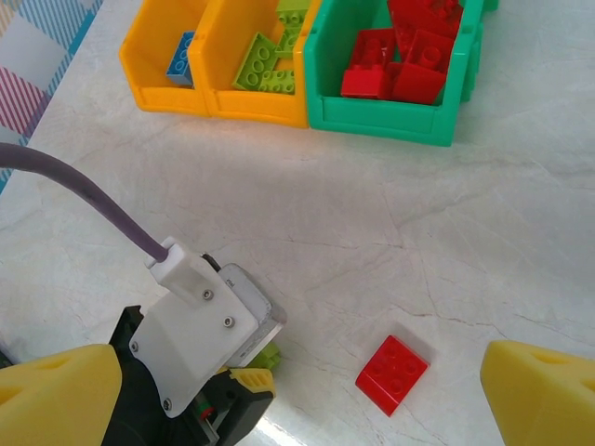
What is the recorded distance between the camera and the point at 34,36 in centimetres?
61.7

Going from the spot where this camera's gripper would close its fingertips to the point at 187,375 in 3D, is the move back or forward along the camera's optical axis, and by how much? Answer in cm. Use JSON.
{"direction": "forward", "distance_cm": 9.2}

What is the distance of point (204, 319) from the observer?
18.7cm

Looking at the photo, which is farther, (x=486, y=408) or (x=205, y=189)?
(x=205, y=189)

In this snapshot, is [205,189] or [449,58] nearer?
[449,58]

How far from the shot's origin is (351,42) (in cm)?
32.9

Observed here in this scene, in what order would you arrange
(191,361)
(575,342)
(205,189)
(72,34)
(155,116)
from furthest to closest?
(72,34) → (155,116) → (205,189) → (575,342) → (191,361)

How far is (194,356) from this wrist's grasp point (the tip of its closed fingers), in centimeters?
11.0

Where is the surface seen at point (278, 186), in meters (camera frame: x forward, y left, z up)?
(0.356, 0.014, 0.037)

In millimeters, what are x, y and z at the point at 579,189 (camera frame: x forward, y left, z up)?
(248, -197, 24)

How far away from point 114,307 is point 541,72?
18.12 inches

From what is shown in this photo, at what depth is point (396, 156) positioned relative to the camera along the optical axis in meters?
0.313

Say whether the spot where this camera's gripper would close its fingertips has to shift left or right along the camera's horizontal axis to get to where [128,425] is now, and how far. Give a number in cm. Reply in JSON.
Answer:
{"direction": "left", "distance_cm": 8.0}

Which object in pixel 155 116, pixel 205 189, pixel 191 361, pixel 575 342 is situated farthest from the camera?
pixel 155 116

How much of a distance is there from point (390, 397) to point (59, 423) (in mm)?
221

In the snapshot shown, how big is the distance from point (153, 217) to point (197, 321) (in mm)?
260

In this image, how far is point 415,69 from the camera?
25.9cm

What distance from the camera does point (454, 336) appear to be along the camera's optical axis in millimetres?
254

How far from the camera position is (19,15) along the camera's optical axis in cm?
59.3

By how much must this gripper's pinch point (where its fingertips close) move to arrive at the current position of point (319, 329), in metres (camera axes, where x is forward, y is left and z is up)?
(0.204, -0.020, -0.050)

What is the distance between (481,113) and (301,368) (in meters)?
0.251

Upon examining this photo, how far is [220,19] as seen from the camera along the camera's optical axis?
35.2 cm

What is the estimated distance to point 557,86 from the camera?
0.274 meters

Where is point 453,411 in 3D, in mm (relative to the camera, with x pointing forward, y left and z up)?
(242, -107, -125)

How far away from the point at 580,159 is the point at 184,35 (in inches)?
17.11

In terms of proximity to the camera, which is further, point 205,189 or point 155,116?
point 155,116

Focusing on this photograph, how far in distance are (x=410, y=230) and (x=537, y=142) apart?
11.2 cm
